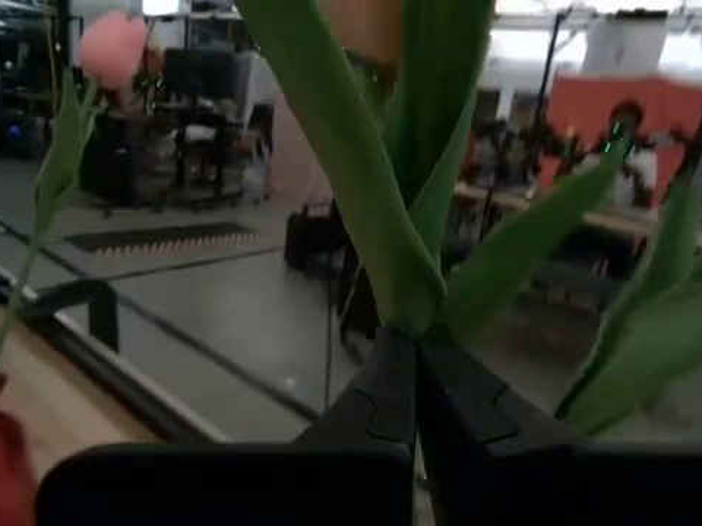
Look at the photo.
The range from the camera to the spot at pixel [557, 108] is 2.66 meters.
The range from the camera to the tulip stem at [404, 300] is 0.11 meters.
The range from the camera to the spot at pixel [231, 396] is 1.87 meters.
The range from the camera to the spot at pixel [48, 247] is 3.11 meters.
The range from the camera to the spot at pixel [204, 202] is 4.78 meters.
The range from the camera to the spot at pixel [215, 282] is 2.92 meters.
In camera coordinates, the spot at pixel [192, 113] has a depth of 4.57 meters.
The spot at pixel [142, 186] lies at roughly 4.52 meters from the camera.
